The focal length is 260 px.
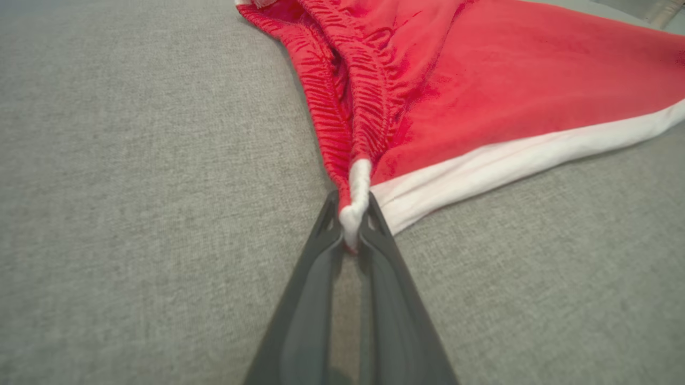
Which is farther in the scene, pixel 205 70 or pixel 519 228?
pixel 205 70

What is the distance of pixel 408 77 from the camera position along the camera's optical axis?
13.9cm

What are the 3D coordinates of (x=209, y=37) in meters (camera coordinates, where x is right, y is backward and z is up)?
(-0.086, -0.166, 0.095)

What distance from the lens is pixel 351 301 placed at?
8.2cm

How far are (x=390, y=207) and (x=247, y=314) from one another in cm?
6.0

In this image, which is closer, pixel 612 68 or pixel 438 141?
pixel 438 141

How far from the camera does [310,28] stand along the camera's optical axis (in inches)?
6.29

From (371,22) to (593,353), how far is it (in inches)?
7.44

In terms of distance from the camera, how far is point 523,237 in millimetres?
101

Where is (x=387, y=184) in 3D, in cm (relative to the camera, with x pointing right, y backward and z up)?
(1.8, -10.5, 0.0)

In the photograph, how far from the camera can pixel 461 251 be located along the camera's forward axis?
0.096 metres

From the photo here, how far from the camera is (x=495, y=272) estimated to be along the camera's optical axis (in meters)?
0.093

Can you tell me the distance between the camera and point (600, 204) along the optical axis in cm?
11.5

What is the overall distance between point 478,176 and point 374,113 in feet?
0.172

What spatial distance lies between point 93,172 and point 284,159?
0.243ft

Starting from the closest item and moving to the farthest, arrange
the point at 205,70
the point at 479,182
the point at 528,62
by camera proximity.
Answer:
the point at 479,182
the point at 205,70
the point at 528,62

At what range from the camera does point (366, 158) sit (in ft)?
0.334

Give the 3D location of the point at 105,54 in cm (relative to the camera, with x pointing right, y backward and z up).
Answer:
(-13.9, -14.7, 7.6)

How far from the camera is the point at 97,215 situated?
3.51 inches

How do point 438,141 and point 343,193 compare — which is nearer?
point 343,193

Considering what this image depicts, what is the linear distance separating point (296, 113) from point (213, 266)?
0.257 feet

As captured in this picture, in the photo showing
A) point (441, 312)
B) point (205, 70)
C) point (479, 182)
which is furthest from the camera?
point (205, 70)

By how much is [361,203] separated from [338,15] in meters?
0.130
